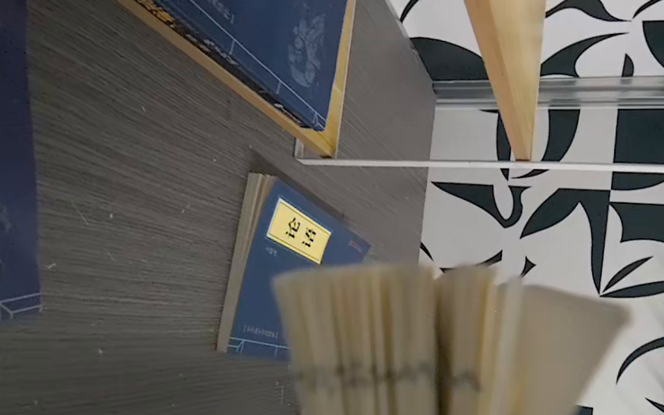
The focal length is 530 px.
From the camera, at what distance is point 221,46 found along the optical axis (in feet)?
1.020

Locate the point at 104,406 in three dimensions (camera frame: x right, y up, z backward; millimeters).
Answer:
(-126, -108, -315)

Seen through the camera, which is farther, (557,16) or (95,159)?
(557,16)

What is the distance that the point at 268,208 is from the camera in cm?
42.6

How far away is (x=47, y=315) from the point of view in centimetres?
28.8

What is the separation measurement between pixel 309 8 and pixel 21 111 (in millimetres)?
192

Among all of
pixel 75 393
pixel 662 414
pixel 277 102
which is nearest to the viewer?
pixel 75 393

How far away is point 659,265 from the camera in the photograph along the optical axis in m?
0.744

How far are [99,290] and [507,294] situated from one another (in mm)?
296

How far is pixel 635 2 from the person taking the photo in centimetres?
65.6

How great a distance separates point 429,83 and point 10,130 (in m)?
0.685

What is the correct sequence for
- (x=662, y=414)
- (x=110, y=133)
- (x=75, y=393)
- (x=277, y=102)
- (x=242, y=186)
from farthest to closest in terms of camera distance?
(x=662, y=414), (x=242, y=186), (x=277, y=102), (x=110, y=133), (x=75, y=393)

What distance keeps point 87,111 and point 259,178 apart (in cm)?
14.3

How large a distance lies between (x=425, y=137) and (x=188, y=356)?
579 millimetres

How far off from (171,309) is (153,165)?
0.086 meters

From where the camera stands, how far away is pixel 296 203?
0.458 meters

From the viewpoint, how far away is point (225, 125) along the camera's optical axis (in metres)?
0.412

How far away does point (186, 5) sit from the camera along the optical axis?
28.5 centimetres

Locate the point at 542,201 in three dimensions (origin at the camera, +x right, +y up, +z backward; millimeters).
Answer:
(354, 10, -845)

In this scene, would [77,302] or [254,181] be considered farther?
[254,181]

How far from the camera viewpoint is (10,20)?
25.8 centimetres

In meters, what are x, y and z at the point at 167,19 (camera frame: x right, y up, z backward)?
(-0.078, 0.085, -0.298)

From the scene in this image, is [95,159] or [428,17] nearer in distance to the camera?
[95,159]
